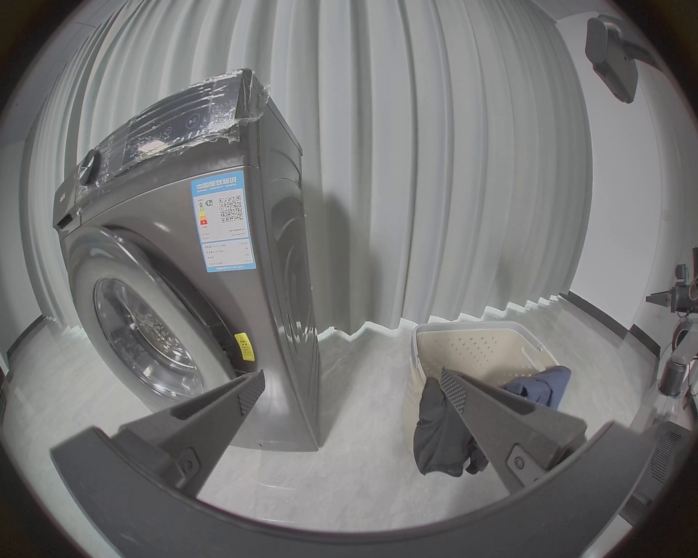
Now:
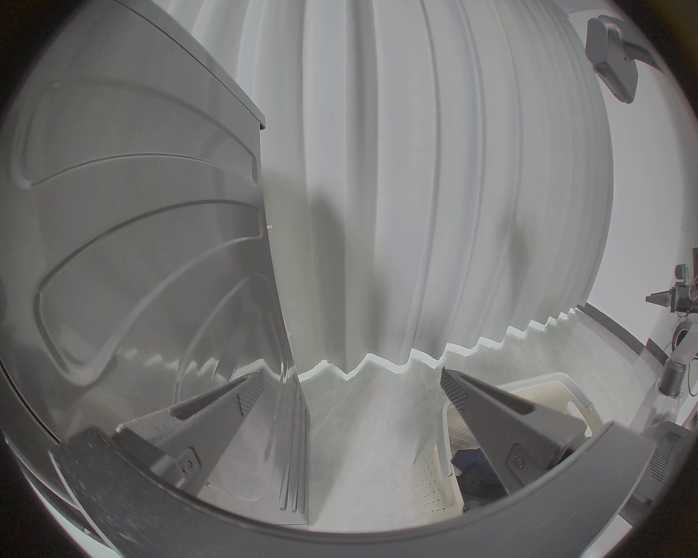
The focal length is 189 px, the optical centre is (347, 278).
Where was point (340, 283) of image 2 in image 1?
[346, 259]
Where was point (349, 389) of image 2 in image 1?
[351, 346]
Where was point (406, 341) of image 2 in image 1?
[395, 309]
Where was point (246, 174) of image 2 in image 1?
[298, 186]
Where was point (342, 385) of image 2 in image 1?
[346, 344]
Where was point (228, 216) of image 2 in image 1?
[296, 207]
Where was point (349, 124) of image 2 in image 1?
[353, 150]
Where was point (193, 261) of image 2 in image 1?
[290, 222]
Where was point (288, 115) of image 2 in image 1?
[311, 141]
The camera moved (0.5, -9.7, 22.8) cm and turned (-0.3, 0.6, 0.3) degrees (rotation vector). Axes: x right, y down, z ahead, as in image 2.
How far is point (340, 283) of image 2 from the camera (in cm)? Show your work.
Same point in image 1: (346, 259)
Lens distortion: small
With the camera's turn undone = (346, 259) rotated by (0.3, -0.6, -0.3) degrees = (344, 258)
Parallax in y = 258 - 283 = -25 px
Pixels from centre = 258 - 278 = -20 px
Depth = (focal length * move down - pixels from centre * move ahead) / parallax = (189 * (-9.7) - (-20) * 22.8) / (-25) = (-1833.3 - (-456)) / (-25) = -1377.3 / (-25) = 55.1 cm
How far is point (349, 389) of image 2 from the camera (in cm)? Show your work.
Same point in image 1: (351, 346)
Lens distortion: too large to triangulate
Depth ≈ 66.8 cm
